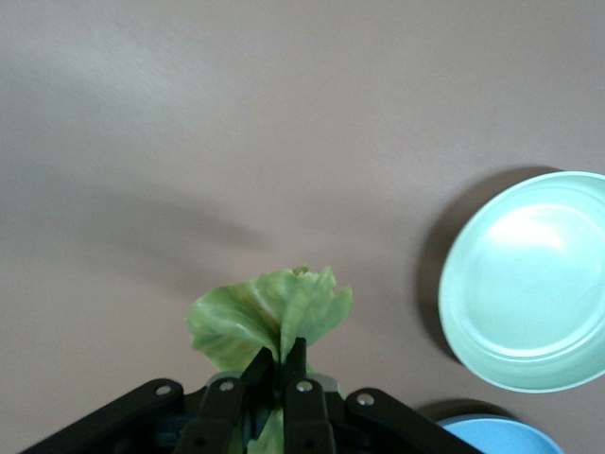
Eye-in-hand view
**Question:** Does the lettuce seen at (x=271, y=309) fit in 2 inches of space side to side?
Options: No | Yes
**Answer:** Yes

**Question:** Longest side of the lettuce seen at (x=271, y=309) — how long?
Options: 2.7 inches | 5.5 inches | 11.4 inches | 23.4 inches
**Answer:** 2.7 inches

